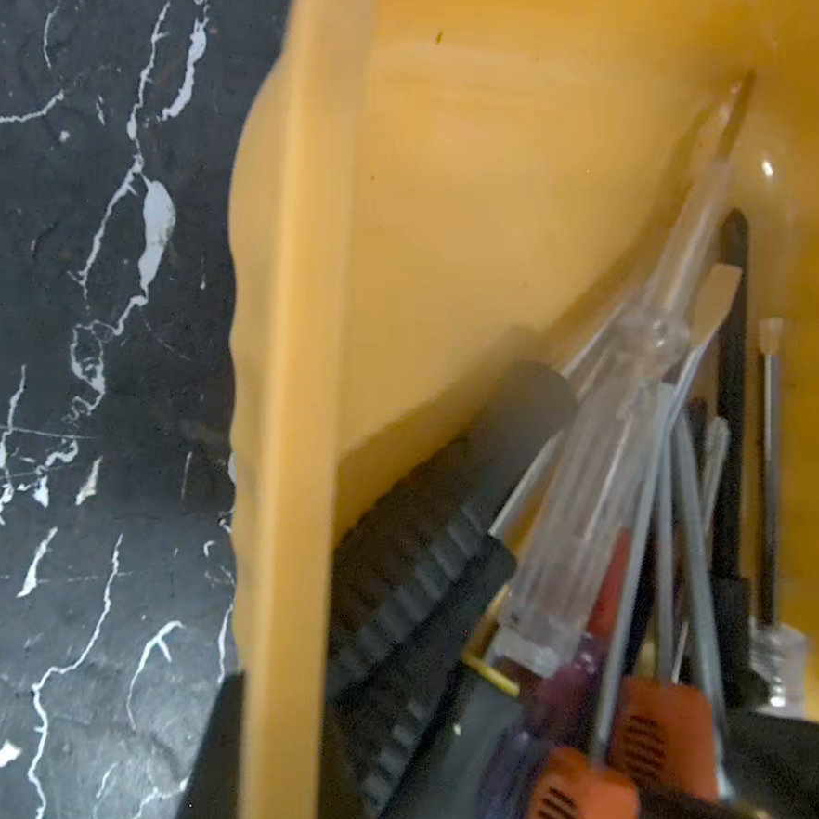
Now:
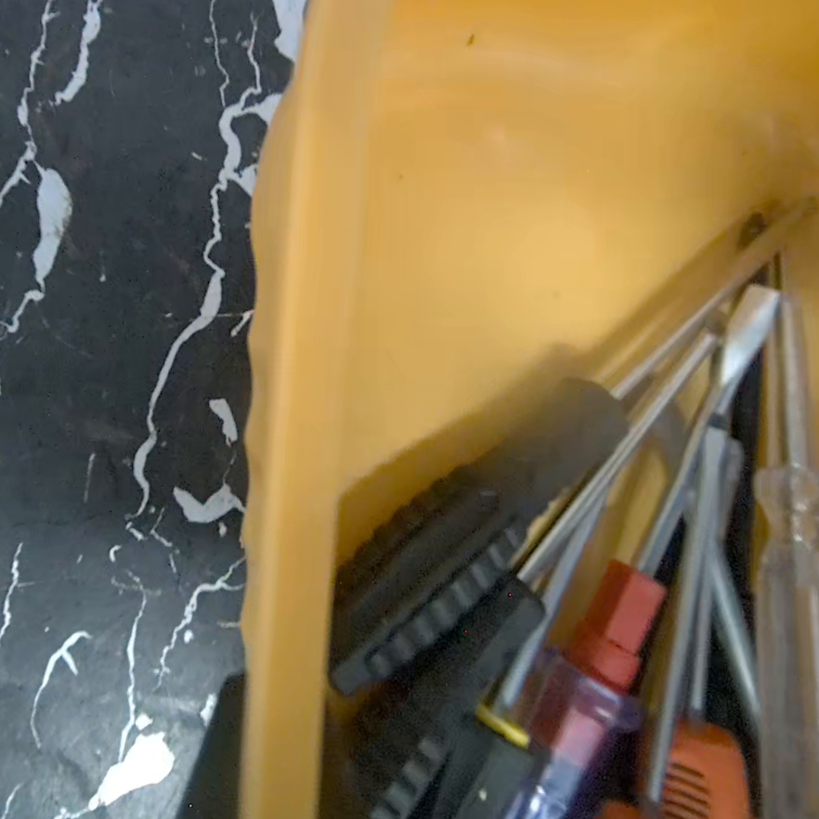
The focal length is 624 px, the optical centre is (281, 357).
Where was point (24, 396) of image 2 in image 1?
[127, 396]
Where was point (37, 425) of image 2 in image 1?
[138, 424]
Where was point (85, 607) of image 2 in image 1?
[180, 598]
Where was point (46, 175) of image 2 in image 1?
[152, 187]
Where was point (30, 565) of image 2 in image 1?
[129, 555]
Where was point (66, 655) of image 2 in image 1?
[161, 642]
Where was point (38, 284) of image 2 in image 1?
[142, 290]
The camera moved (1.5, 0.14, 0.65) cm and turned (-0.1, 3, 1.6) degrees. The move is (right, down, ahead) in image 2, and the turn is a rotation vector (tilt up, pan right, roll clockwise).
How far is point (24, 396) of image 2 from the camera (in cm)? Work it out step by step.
Same point in image 1: (127, 396)
Lens distortion: small
Without the rotation = (127, 396) rotated by (0.1, -3, -1.6) degrees = (93, 400)
Shift in x = 93 − 24 = 69 px
Pixels from centre = 93 − 281 = -188 px
Depth = (focal length × move right − pixels from centre × move ahead) / shift = (624 × 1.5 − (-188) × 0.65) / 69 = (936 − (-122.2)) / 69 = 1058.2 / 69 = 15.3 cm
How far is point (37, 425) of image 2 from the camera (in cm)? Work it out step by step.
Same point in image 1: (138, 424)
Lens distortion: small
Without the rotation = (138, 424) rotated by (0.1, -3, -1.6) degrees = (105, 428)
Shift in x = 105 − 37 = 68 px
Pixels from centre = 105 − 281 = -176 px
Depth = (focal length × move right − pixels from centre × move ahead) / shift = (624 × 1.5 − (-176) × 0.65) / 68 = (936 − (-114.4)) / 68 = 1050.4 / 68 = 15.4 cm
